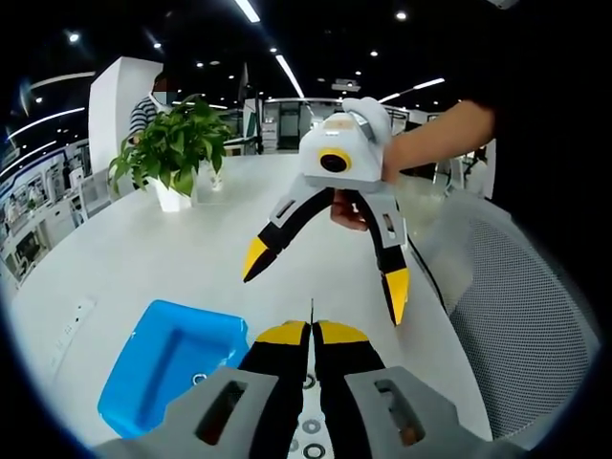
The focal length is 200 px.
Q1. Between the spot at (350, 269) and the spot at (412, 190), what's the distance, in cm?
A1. 414.4

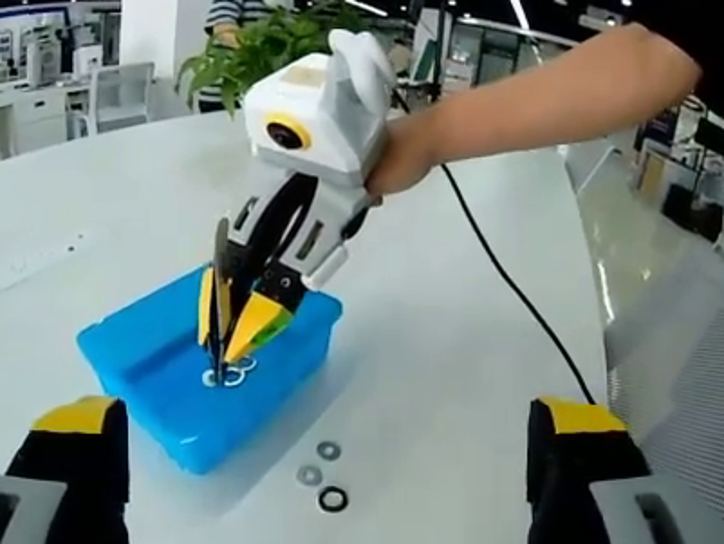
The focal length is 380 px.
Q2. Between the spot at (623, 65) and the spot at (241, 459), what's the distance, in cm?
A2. 39.0

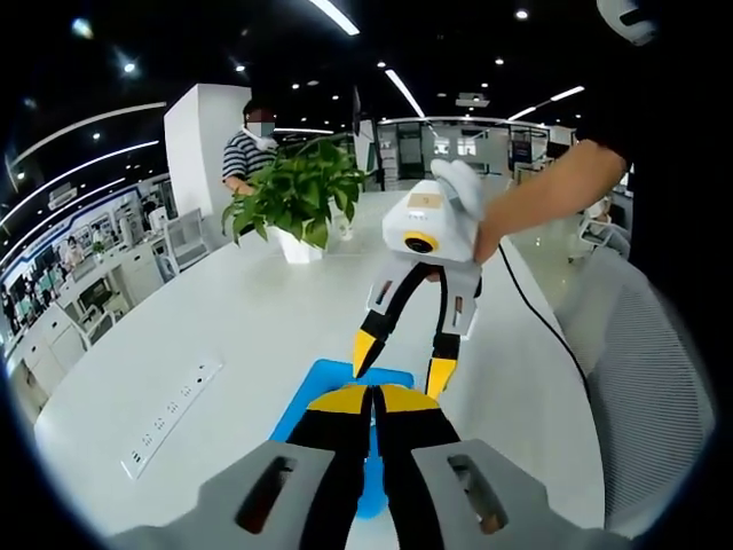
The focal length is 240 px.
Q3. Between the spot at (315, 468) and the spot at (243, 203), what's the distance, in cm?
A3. 62.9

